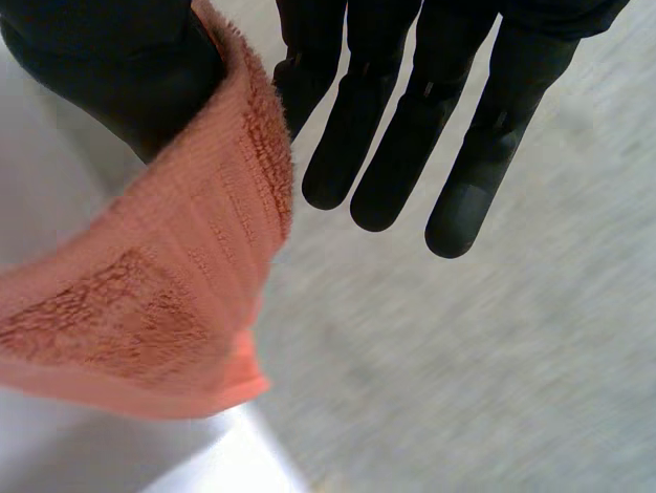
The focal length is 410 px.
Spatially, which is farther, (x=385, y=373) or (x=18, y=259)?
(x=385, y=373)

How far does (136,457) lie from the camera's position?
0.35m

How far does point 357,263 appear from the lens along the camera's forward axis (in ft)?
1.79

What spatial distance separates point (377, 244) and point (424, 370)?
0.563 ft

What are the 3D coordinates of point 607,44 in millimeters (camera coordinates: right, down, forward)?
(329, -238, 486)

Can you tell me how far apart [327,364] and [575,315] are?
1.028ft

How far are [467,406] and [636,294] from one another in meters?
0.24

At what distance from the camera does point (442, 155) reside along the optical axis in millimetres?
538

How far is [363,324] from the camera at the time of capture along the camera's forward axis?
0.54 m

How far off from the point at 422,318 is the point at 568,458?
23.9cm

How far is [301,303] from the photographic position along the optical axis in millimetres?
559

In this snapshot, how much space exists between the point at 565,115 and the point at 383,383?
15.79 inches

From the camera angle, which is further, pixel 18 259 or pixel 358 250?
pixel 358 250

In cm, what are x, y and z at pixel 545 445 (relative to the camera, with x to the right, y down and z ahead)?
(26.6, 24.3, 50.7)

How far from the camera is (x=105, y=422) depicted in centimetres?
34.4

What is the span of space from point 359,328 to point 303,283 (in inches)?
3.77

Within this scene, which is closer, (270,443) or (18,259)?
(18,259)

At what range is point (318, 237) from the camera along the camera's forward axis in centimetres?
55.4

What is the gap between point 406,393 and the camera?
1.756 ft

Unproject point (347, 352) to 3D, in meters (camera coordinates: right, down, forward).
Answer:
(0.026, 0.140, 0.547)

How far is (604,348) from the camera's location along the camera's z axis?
0.49m
